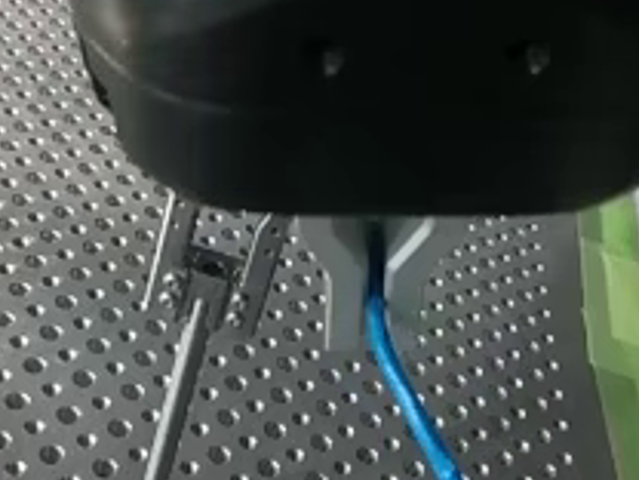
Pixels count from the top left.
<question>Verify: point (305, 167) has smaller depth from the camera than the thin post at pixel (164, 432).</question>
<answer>Yes</answer>
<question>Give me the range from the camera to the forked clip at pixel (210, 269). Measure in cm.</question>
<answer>25.5 centimetres from the camera.</answer>
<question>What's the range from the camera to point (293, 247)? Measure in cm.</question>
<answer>I'd estimate 48.0 centimetres.</answer>
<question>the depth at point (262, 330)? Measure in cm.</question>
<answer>It's about 42.3 centimetres away.</answer>
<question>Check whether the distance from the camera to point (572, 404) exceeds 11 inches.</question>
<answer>Yes</answer>
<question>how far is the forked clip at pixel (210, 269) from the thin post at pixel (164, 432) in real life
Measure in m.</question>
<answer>Looks like 0.068 metres.</answer>
